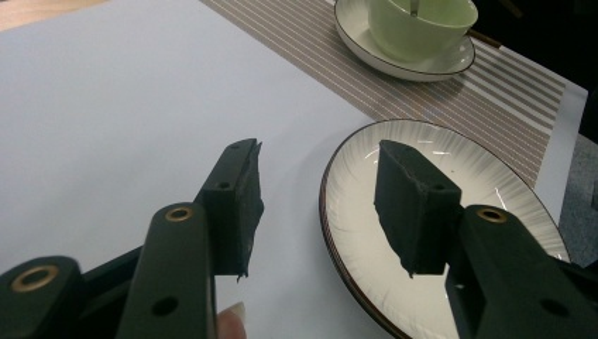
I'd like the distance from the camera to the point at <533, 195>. 241 mm
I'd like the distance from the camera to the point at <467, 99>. 364 mm
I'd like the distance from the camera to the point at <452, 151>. 267 mm
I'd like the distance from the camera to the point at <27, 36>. 283 mm
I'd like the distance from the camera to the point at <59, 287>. 53 mm
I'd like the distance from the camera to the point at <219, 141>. 257 mm
